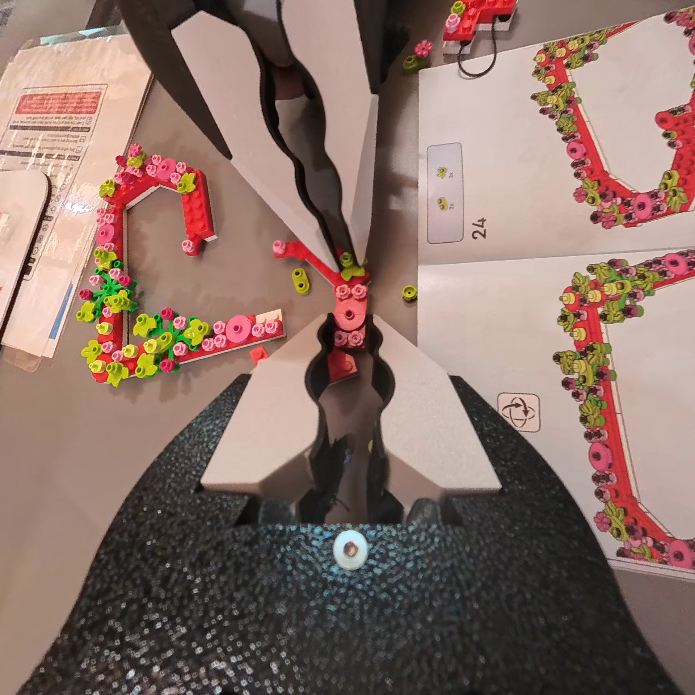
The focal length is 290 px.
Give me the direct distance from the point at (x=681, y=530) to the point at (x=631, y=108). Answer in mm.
Around 184mm, point to point.

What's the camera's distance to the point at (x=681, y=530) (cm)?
The point at (x=681, y=530) sits about 10.7cm away.

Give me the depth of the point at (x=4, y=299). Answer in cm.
It's roughly 22.9cm from the lens.

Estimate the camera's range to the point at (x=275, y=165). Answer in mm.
Estimated at 119mm.

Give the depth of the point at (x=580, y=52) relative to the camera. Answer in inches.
6.0in or so.

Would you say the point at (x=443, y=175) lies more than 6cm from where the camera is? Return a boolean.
True

